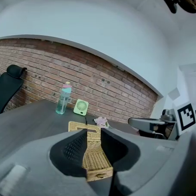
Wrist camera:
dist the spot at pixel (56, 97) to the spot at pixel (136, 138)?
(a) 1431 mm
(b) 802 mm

b

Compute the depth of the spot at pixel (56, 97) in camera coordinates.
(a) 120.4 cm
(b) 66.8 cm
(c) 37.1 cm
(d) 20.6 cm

b

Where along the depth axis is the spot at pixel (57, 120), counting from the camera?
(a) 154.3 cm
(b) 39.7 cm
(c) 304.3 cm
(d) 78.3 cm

b

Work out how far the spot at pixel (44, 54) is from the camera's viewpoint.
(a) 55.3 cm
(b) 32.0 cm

a

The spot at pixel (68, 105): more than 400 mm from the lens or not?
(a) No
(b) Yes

b

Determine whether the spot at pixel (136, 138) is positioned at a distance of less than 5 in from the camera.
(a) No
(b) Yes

b

